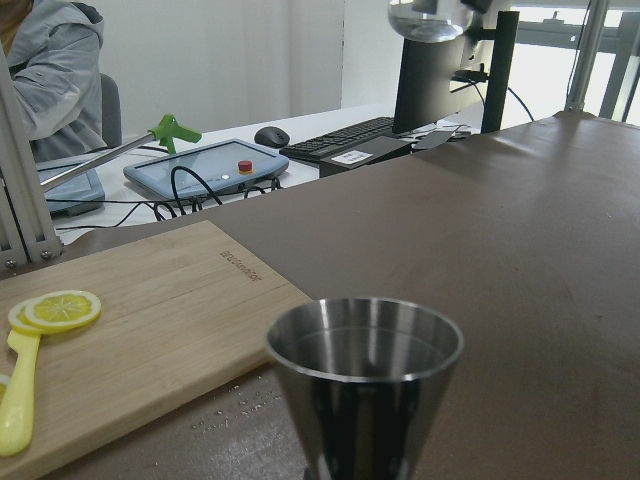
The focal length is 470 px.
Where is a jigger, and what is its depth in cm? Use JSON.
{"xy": [363, 365], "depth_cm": 13.2}
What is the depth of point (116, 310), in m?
0.41
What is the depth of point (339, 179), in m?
0.74
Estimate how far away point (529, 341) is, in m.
0.40
